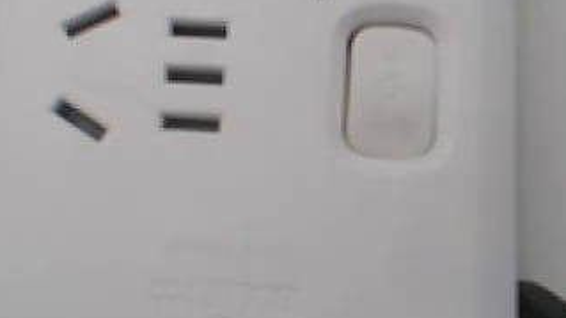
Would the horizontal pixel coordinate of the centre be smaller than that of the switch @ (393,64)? yes
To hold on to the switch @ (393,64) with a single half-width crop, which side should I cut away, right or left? left
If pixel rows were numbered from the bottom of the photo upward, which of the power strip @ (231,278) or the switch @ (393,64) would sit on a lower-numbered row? the power strip
